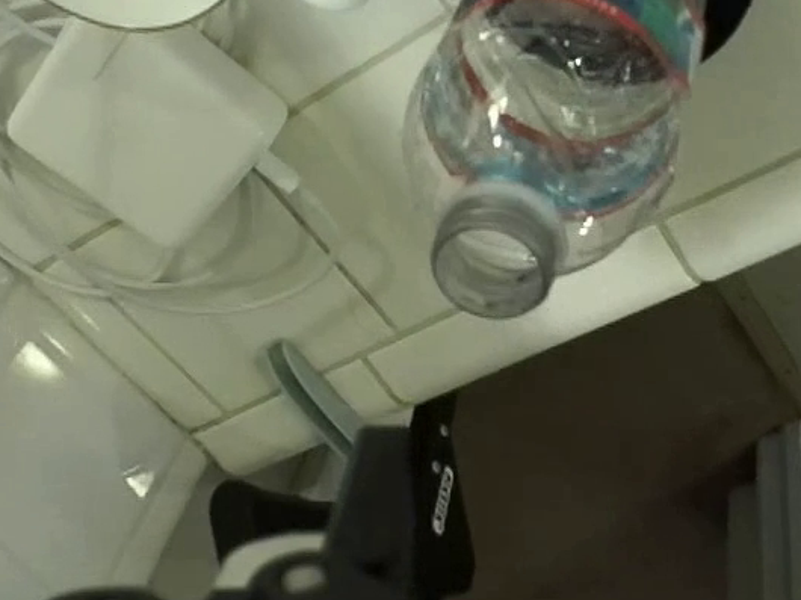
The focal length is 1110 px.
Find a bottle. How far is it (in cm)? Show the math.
Pixel: (541, 118)
Edges: (457, 9), (679, 116)
Span in the image = sqrt((679 - 457)**2 + (116 - 9)**2) = 246 px
True span ~ 6.0 cm
Depth = focal length * true span / span in the image = 1110 * 6.0 / 246 = 27.1 cm
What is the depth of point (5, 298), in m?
0.483
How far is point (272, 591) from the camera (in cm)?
11.2
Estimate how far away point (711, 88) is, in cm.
39.6
